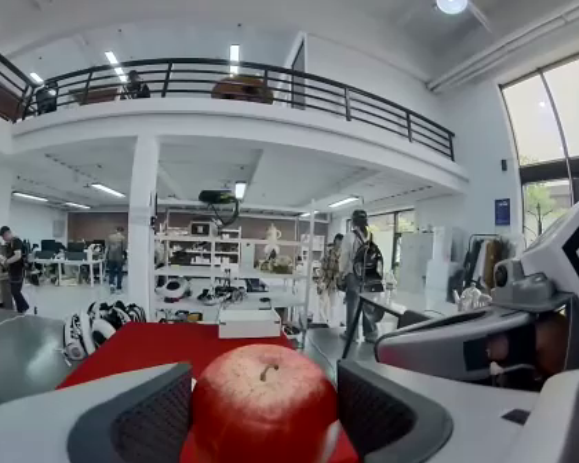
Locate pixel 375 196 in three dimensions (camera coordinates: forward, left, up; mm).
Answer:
(5820, -2441, 1024)

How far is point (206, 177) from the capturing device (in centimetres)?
445.1

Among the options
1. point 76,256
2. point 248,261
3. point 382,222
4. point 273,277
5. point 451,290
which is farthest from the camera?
point 248,261

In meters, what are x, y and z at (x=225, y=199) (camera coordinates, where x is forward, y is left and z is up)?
(2.332, 0.730, 0.386)

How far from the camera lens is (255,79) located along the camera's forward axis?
2.670m

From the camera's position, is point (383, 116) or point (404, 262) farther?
point (404, 262)

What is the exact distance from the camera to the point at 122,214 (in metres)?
5.193

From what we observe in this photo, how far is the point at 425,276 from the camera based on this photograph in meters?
3.924

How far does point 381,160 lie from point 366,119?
844 mm

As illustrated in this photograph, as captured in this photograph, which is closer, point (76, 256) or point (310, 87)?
point (310, 87)

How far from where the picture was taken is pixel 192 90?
2.399 meters

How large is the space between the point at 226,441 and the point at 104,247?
7.423 metres

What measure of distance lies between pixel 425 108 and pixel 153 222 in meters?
5.417

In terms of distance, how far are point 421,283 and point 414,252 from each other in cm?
68.6

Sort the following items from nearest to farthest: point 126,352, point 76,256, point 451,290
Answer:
point 126,352 → point 451,290 → point 76,256

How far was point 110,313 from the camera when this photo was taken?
4.965 ft

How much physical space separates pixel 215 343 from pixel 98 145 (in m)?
3.108

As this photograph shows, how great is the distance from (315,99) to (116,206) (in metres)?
6.048

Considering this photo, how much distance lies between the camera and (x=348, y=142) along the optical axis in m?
2.784

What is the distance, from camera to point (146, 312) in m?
1.978

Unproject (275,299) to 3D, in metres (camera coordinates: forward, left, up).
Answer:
(2.704, 0.186, -0.922)

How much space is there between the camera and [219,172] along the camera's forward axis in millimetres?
4218

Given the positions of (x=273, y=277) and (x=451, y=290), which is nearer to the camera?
(x=273, y=277)
